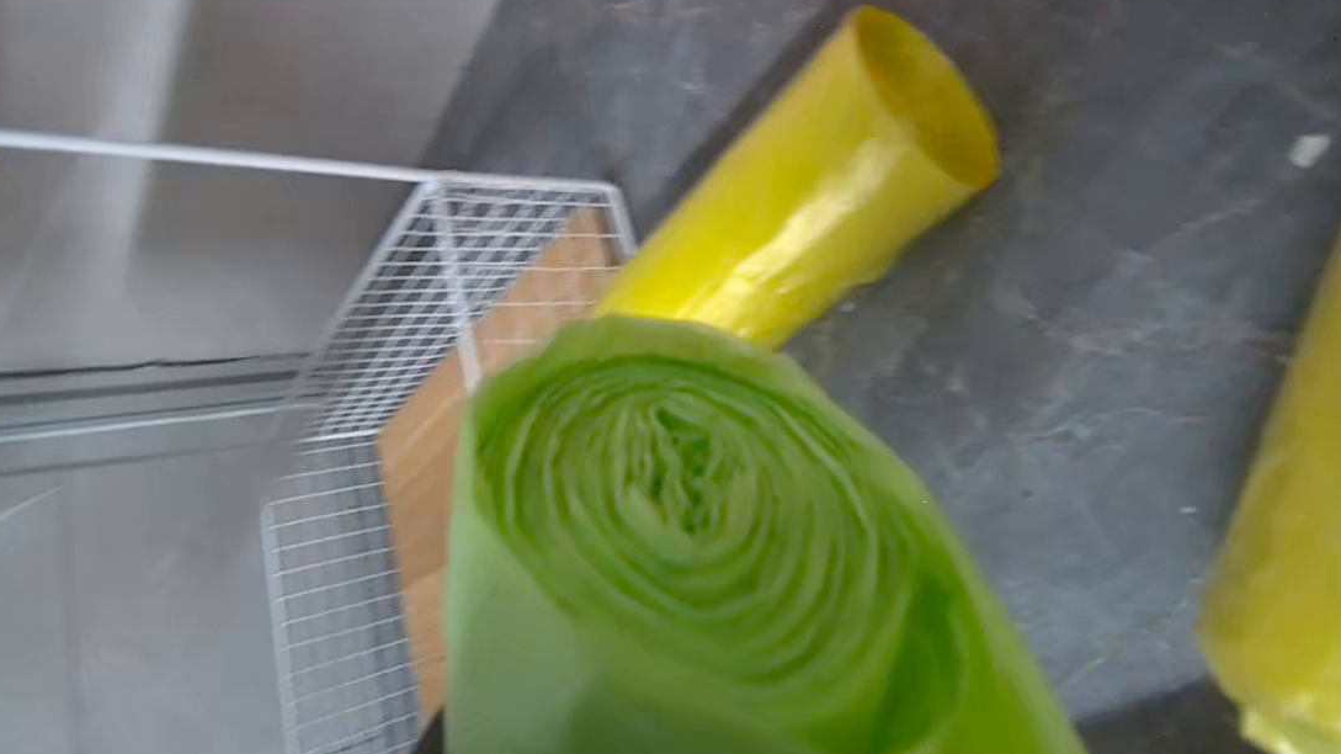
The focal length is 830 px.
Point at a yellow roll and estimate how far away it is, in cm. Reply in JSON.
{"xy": [869, 148], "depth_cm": 19.2}
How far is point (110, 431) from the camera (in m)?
0.641
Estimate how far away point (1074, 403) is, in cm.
19.8
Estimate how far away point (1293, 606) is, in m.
0.127
